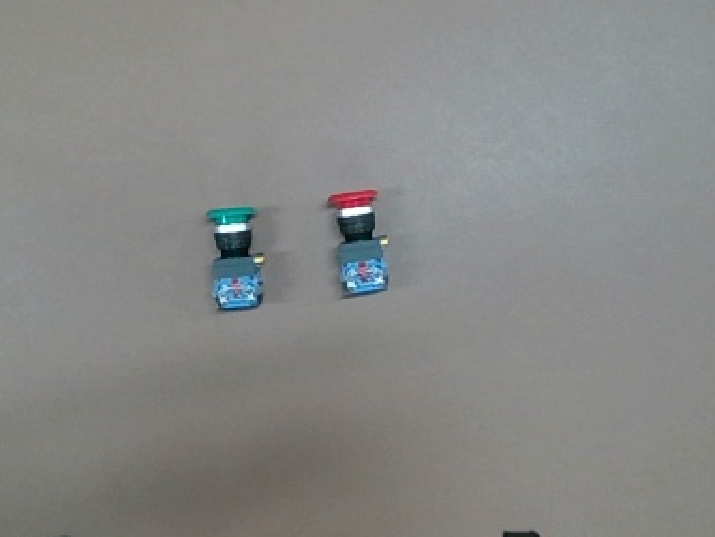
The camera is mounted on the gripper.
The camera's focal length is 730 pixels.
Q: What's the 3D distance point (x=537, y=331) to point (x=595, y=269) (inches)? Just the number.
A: 2.6
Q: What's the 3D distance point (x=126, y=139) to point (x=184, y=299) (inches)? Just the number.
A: 5.4
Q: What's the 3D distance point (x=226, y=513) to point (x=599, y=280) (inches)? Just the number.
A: 14.0
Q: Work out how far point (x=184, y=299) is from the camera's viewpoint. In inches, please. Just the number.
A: 23.1
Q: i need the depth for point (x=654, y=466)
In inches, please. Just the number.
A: 22.8
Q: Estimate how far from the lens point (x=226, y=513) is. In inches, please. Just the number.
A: 23.4
